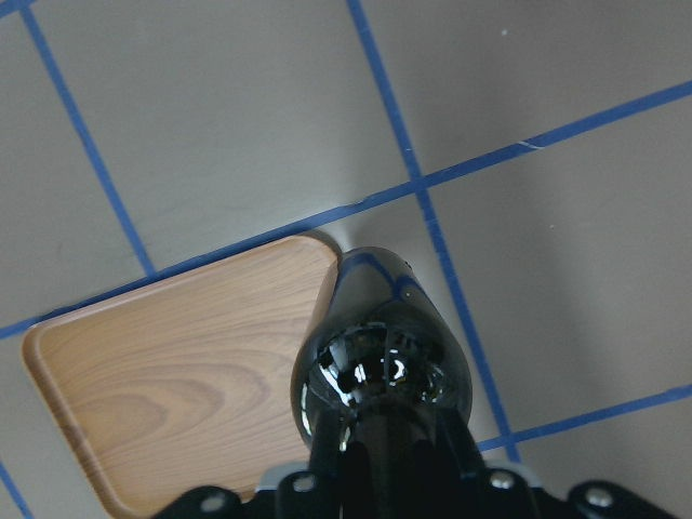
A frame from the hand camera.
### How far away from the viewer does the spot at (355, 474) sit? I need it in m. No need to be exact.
Approx. 0.13 metres.

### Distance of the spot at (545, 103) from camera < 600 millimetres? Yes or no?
Yes.

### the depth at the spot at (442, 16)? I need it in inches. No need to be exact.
Approx. 15 inches.

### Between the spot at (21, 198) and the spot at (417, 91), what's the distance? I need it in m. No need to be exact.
Approx. 0.35 metres.

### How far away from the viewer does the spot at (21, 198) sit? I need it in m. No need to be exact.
Approx. 0.43 metres.

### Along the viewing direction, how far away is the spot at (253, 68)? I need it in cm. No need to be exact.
Approx. 39 centimetres.

